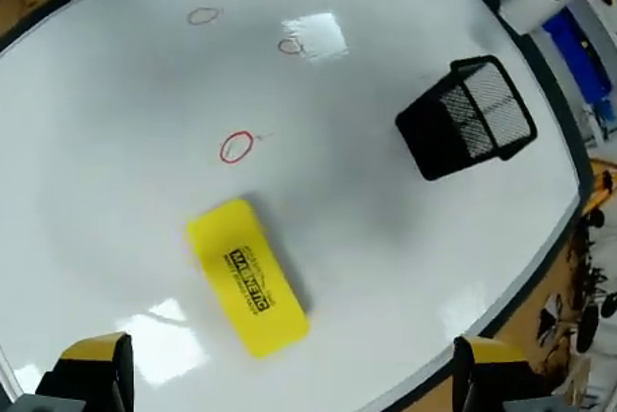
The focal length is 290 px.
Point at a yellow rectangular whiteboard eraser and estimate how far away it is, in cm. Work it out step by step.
Position in the image: (242, 270)
Edges: (212, 209), (281, 347)
Span in the image = √((281 − 212)² + (347 − 209)²) = 154 px
Real span ≈ 10.8 cm
Depth = focal length × real span / span in the image = 290 × 10.8 / 154 = 20.3 cm
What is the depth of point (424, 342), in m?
0.233
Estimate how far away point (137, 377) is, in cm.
18.6
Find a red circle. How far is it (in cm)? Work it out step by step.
Position in the image: (242, 133)
Edges: (221, 161), (249, 133)
Span in the image = √((249 − 221)² + (161 − 133)²) = 40 px
Real span ≈ 3.2 cm
Depth = focal length × real span / span in the image = 290 × 3.2 / 40 = 23.2 cm
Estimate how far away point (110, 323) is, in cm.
18.8
